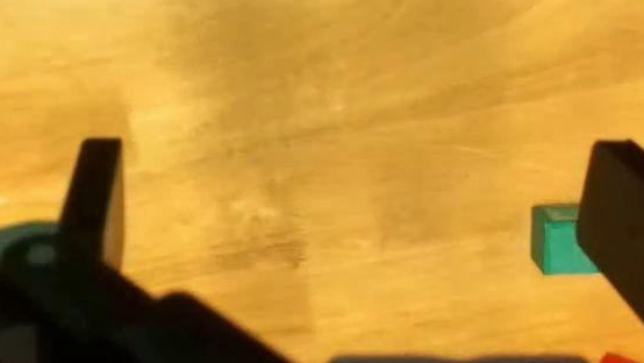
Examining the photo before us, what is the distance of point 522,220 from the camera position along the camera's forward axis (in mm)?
515

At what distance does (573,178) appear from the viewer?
20.00 inches

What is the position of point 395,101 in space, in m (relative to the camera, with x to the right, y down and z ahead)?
(0.040, -0.045, 0.484)

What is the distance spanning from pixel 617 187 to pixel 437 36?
1.067 ft

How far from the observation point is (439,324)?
0.535 meters

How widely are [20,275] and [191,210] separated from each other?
39.4 cm

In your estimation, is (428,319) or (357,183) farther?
(428,319)

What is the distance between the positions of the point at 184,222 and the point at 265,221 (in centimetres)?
4.8

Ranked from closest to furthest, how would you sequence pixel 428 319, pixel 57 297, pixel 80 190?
pixel 57 297 → pixel 80 190 → pixel 428 319

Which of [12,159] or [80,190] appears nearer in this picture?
[80,190]

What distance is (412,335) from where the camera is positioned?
1.761ft

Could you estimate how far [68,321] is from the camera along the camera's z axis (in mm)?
99

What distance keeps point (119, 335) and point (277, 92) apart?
15.48 inches

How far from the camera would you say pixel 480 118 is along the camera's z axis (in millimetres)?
491

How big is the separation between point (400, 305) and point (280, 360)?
44.4cm

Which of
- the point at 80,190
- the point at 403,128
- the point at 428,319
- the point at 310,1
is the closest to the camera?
the point at 80,190

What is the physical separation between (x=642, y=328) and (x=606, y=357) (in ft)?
0.089

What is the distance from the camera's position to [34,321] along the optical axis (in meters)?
0.103

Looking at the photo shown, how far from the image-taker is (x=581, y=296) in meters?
0.535

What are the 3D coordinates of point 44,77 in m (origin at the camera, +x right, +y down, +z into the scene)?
(-0.157, -0.059, 0.465)

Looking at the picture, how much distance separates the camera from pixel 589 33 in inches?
18.80

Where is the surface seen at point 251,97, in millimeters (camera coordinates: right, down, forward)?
(-40, -48, 477)

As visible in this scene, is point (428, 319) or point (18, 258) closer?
point (18, 258)
